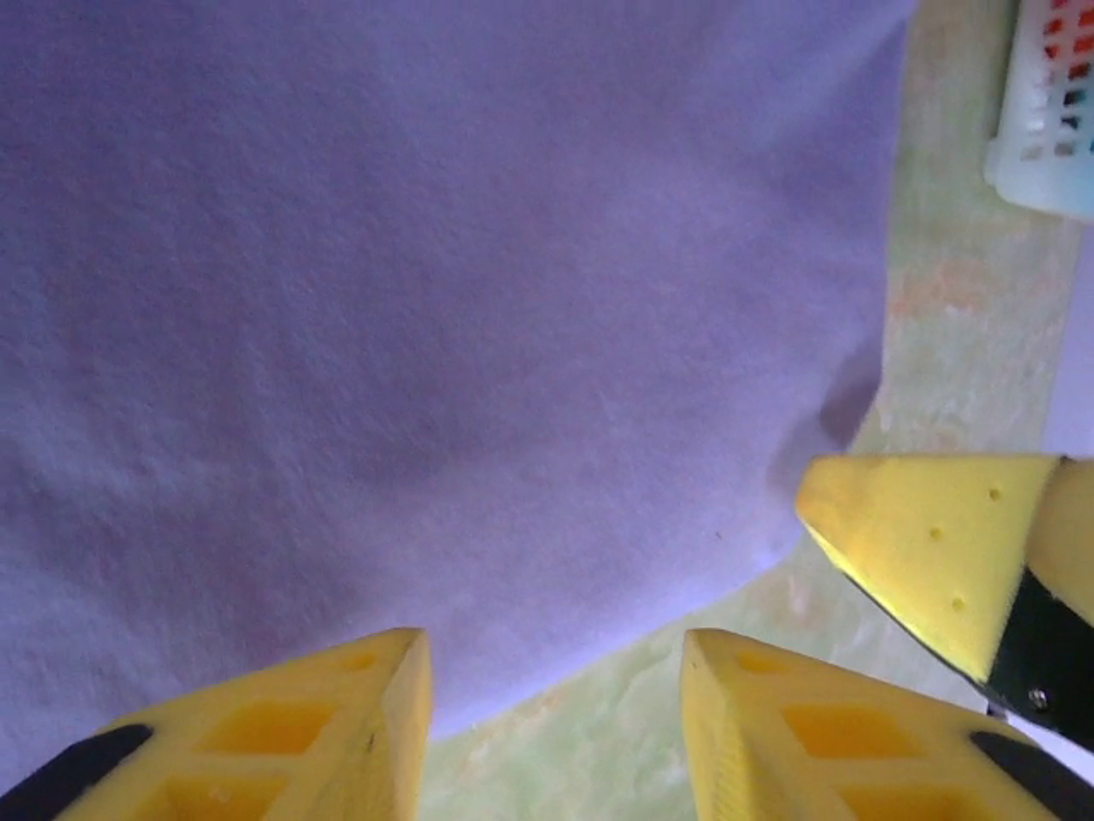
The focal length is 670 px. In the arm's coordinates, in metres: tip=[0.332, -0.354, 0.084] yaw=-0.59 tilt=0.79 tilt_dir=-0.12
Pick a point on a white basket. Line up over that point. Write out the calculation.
White basket: pixel (1046, 120)
Going straight down, the gripper lands at: (399, 531)
Gap right in the picture ≈ 0.316 m
Gap up in the picture ≈ 0.120 m
Picture right, in the arm's axes = (cos(yaw), sin(yaw)) = (cos(-0.59), sin(-0.59)) = (0.831, -0.556)
Picture up, in the arm's axes = (-sin(yaw), cos(yaw)) = (0.556, 0.831)
Move = gap right × picture right + gap up × picture up = 0.316 × (0.831, -0.556) + 0.120 × (0.556, 0.831) = (0.329, -0.076) m
New position = tip + move = (0.332, -0.354) + (0.329, -0.076) = (0.661, -0.430) m
Distance to move = √(0.329² + (-0.076)²) = 0.338 m
Lined up before moving (within 0.02 m)? 0.338 ≥ 0.02, so no
